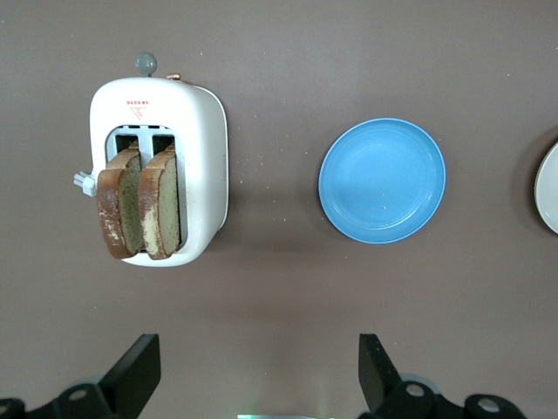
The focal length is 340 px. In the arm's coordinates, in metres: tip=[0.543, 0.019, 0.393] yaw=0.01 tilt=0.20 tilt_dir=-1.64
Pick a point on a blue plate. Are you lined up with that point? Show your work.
Blue plate: at (382, 175)
Where the gripper would land: (279, 180)
Gap right in the image ≈ 0.166 m
Gap up in the image ≈ 0.007 m
Image right, in the arm's axes = (cos(yaw), sin(yaw)) = (cos(0.01), sin(0.01)) = (1.000, 0.010)
Image up, in the arm's axes = (-sin(yaw), cos(yaw)) = (-0.010, 1.000)
Move = gap right × image right + gap up × image up = 0.166 × (1.000, 0.010) + 0.007 × (-0.010, 1.000) = (0.166, 0.009) m
Goal = tip + move = (0.543, 0.019) + (0.166, 0.009) = (0.709, 0.028) m
Length of the move = √(0.166² + 0.009²) = 0.166 m
Lined up (within 0.02 m)? 0.166 ≥ 0.02, so no
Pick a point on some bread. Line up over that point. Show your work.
Bread: at (119, 179)
Where the gripper would land: (279, 180)
Gap right in the image ≈ -0.151 m
Gap up in the image ≈ 0.047 m
Image right, in the arm's axes = (cos(yaw), sin(yaw)) = (cos(0.01), sin(0.01)) = (1.000, 0.010)
Image up, in the arm's axes = (-sin(yaw), cos(yaw)) = (-0.010, 1.000)
Move = gap right × image right + gap up × image up = -0.151 × (1.000, 0.010) + 0.047 × (-0.010, 1.000) = (-0.151, 0.045) m
Goal = tip + move = (0.543, 0.019) + (-0.151, 0.045) = (0.392, 0.064) m
Length of the move = √((-0.151)² + 0.045²) = 0.158 m
Lined up before moving (within 0.02 m)? 0.158 ≥ 0.02, so no
